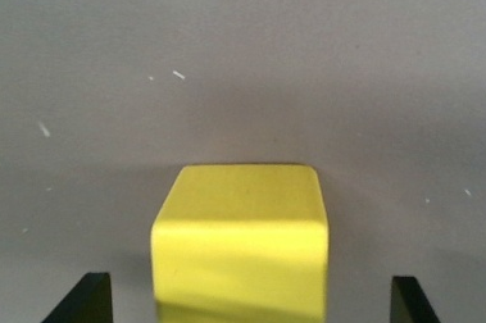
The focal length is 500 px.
delta to the yellow block at column 239, row 239 (gripper frame):
left: 3 millimetres, up: 27 millimetres and back: 23 millimetres
